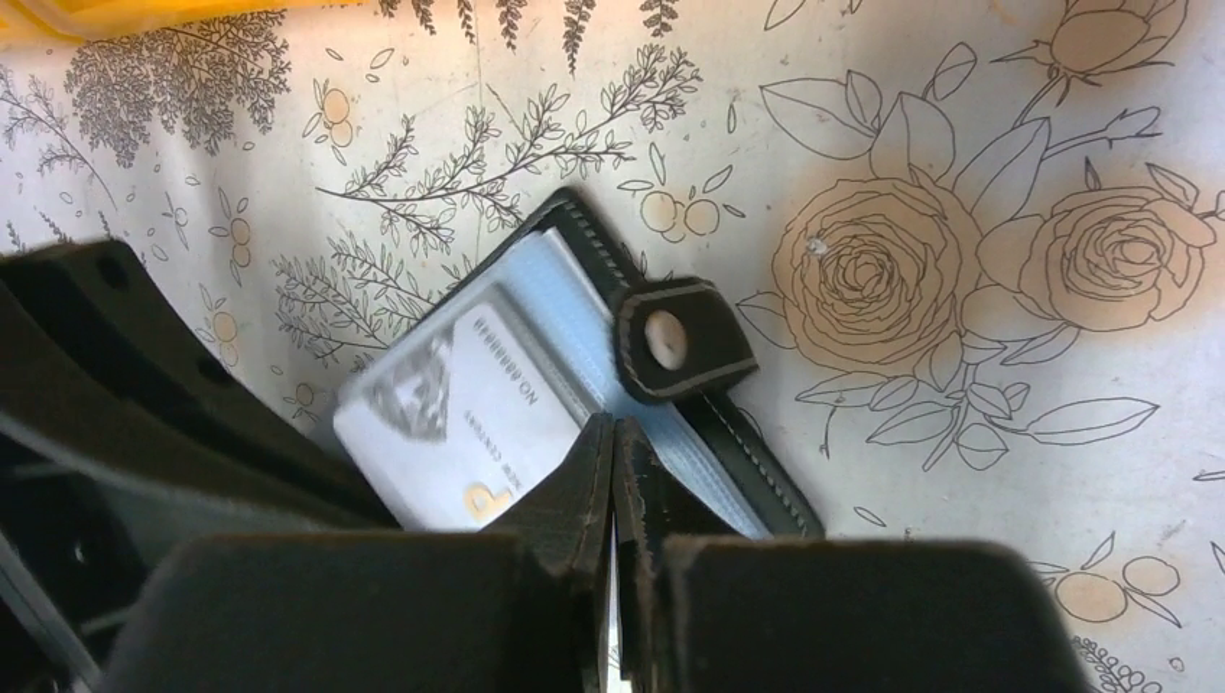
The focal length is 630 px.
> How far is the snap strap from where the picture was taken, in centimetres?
13.7
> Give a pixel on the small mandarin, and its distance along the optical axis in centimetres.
Small mandarin not visible
